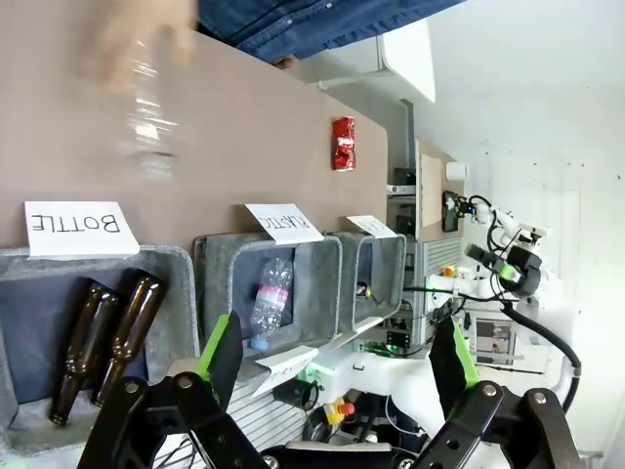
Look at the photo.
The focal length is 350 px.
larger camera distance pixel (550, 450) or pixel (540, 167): pixel (540, 167)
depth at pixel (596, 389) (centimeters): 247
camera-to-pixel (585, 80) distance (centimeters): 228
